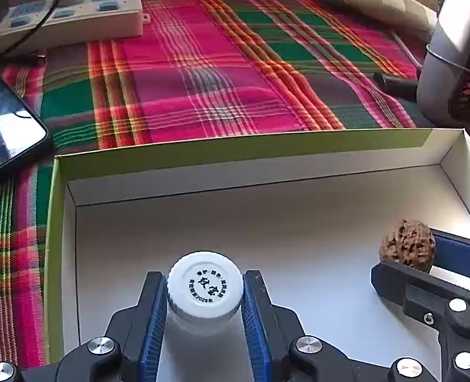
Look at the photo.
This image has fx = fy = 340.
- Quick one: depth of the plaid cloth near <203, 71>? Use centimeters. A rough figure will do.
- Close to 24 cm.
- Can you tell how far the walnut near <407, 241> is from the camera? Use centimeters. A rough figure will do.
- I'd say 14 cm.
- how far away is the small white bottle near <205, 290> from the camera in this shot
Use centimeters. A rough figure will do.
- 11 cm from the camera.
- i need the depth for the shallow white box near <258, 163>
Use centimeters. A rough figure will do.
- It's roughly 16 cm from the lens.
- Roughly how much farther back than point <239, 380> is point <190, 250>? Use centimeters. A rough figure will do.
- Just about 3 cm.
